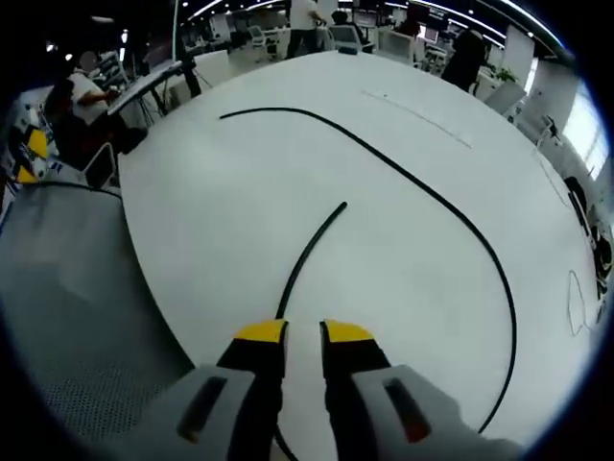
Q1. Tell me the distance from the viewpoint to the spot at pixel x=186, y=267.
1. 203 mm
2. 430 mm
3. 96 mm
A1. 1.

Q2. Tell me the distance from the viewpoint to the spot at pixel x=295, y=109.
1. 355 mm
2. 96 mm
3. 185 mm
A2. 1.

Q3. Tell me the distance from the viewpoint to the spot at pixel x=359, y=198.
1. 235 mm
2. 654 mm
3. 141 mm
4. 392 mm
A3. 1.

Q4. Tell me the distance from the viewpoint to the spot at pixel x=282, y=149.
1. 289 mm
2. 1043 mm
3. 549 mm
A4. 1.

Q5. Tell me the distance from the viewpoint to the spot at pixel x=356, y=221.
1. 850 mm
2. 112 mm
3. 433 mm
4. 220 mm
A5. 4.

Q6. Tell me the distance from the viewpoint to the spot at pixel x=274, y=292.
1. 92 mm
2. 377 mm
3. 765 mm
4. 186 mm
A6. 4.

